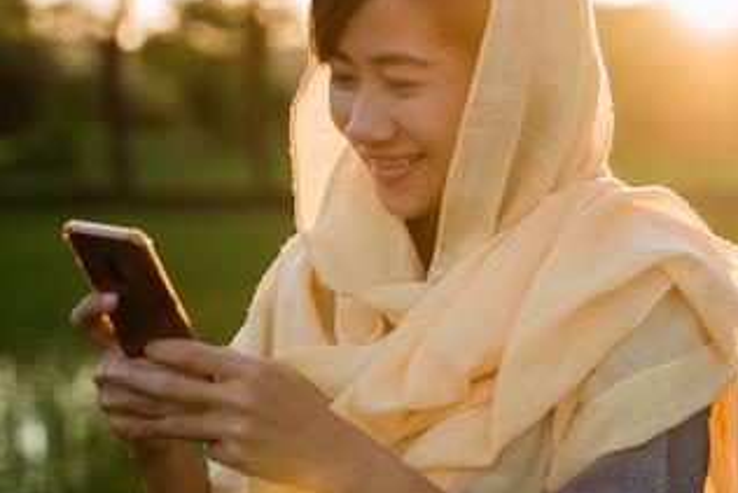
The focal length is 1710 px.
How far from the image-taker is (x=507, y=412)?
1479 mm

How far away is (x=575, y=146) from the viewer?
1587 mm

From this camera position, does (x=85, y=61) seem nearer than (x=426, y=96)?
No

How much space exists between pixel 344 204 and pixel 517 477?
0.36 m

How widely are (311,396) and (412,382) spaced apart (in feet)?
0.60

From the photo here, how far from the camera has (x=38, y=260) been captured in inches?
617

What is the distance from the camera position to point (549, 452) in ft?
4.94

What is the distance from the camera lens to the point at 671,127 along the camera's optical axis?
1586 inches

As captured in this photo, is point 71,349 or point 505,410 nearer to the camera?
point 505,410

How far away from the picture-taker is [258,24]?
31.1 meters

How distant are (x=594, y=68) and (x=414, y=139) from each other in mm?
192

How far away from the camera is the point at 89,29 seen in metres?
32.1

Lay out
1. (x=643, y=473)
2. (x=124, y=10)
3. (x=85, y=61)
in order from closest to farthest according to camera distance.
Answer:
1. (x=643, y=473)
2. (x=124, y=10)
3. (x=85, y=61)

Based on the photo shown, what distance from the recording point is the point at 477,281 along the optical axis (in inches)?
60.7

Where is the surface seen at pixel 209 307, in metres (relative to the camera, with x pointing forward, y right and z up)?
(11.27, -1.04, -0.40)

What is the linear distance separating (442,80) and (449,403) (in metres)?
0.29

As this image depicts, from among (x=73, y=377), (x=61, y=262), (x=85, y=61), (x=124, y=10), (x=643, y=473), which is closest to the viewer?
(x=643, y=473)

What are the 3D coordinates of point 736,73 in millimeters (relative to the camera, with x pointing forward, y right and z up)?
(42881, 9347, 4404)

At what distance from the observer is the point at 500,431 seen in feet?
4.86

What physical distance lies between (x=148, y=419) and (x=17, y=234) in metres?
18.3

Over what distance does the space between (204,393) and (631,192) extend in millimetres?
463

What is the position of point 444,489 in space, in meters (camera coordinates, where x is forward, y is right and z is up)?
(1.50, 0.07, -0.21)

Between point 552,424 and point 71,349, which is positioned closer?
point 552,424
